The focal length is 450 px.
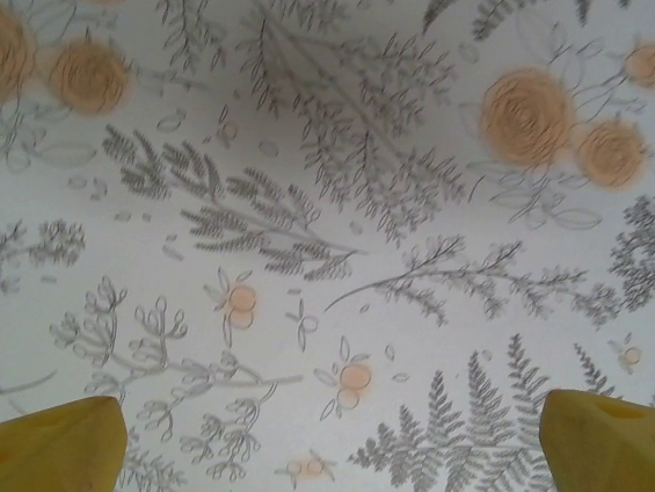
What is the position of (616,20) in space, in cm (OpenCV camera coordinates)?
(12.0, -9.4, 18.8)

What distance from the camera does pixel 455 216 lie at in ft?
0.622

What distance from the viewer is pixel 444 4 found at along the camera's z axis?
18.1 cm

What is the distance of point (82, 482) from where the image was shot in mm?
79

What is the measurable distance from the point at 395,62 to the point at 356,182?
5.1 cm

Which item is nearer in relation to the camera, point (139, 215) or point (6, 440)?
point (6, 440)

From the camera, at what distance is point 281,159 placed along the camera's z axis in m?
0.181

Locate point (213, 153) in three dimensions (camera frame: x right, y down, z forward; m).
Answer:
(-0.045, -0.037, 0.179)

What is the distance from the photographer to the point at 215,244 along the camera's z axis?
7.17 inches

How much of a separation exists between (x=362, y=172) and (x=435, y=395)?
101mm

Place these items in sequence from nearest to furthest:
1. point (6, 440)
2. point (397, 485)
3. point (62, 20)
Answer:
point (6, 440)
point (62, 20)
point (397, 485)

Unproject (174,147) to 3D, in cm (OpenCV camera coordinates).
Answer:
(-6.0, -3.9, 17.7)

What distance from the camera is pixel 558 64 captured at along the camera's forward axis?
0.187 metres

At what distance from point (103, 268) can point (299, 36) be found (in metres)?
0.121

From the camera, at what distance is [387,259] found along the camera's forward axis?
0.189 meters

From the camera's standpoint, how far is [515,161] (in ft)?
0.622

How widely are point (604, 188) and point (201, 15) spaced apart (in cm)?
18.1

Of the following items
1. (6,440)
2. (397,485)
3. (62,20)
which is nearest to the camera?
(6,440)

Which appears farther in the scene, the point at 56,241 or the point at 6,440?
the point at 56,241

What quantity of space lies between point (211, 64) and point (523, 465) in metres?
0.218

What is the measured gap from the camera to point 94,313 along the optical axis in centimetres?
18.0

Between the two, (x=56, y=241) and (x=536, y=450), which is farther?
(x=536, y=450)

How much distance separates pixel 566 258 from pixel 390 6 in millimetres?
129
